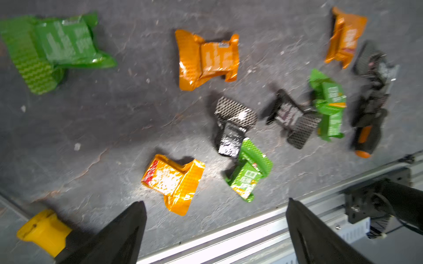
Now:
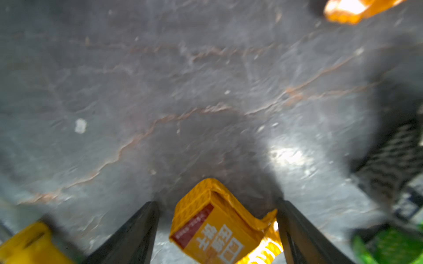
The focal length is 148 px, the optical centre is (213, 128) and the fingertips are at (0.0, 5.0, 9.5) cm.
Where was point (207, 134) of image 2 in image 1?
[144, 139]
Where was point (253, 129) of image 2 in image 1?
[166, 133]
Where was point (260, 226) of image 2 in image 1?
[185, 169]
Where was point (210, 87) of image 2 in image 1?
[143, 119]
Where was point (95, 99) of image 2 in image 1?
[86, 132]
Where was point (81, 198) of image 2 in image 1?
[76, 188]
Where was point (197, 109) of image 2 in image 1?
[138, 128]
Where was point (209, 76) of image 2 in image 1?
[142, 114]
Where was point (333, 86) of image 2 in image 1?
[194, 110]
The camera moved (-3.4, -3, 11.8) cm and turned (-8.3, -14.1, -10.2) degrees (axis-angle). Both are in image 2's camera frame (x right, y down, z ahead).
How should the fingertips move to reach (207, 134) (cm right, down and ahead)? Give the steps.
Same point in image 1: (144, 139)
Lens distortion: small
Corrected for the turn = (144, 139) rotated by (8.3, 14.1, 10.2) degrees = (185, 109)
Disparity in y = 109 - 134 = -25 px
Pixels from centre = 109 - 128 = -19 px
Depth = (focal length * move down - pixels from centre * move ahead) / disparity = (148 * (-3) - (-19) * 11.8) / (-25) = (-444 - (-224.2)) / (-25) = -219.8 / (-25) = 8.8 cm
Right of the camera = (x - centre x) * depth / focal length = (207 - 213) * 8.8 / 148 = -0.4 cm
Down from the camera = (y - centre y) * depth / focal length = (134 - 128) * 8.8 / 148 = 0.4 cm
Offset = (right, down, depth) - fingertips = (-0.4, 0.4, 8.8) - (0.0, 5.0, 9.5) = (-0.4, -4.6, -0.7) cm
Between the fingers? no
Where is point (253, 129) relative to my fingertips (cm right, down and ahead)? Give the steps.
Same point in image 1: (166, 133)
Lens distortion: small
Corrected for the turn = (166, 133) rotated by (8.3, 14.1, 10.2) degrees = (205, 107)
Disparity in x = 205 - 253 = -48 px
Pixels from centre = 205 - 213 = -8 px
Depth = (focal length * move right - pixels from centre * move ahead) / disparity = (148 * (-3.4) - (-8) * 11.8) / (-48) = (-503.2 - (-94.4)) / (-48) = -408.8 / (-48) = 8.5 cm
Right of the camera = (x - centre x) * depth / focal length = (253 - 213) * 8.5 / 148 = 2.3 cm
Down from the camera = (y - centre y) * depth / focal length = (129 - 128) * 8.5 / 148 = 0.1 cm
Offset = (right, down, depth) - fingertips = (2.3, 0.1, 8.5) - (0.0, 5.0, 9.5) = (2.3, -4.9, -1.0) cm
Between the fingers? no
